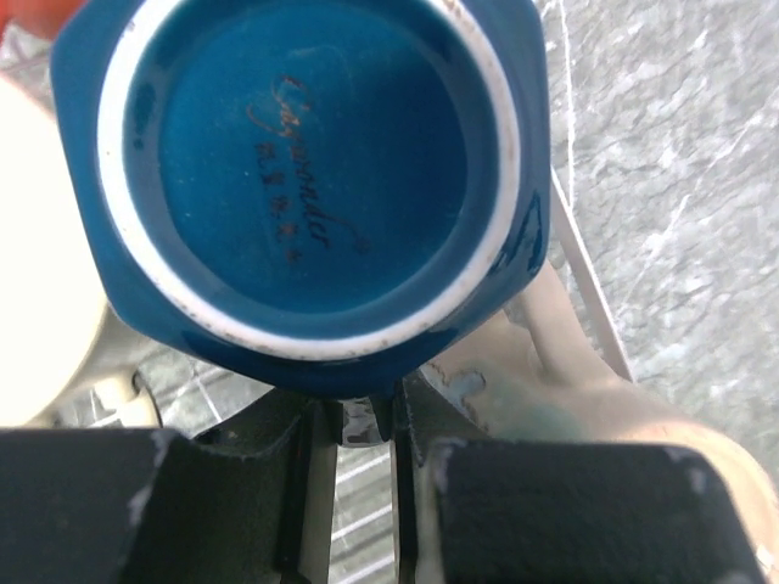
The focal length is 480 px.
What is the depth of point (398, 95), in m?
0.080
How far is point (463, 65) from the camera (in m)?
0.076
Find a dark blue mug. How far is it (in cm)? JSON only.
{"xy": [312, 177], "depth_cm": 8.3}
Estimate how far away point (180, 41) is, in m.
0.075
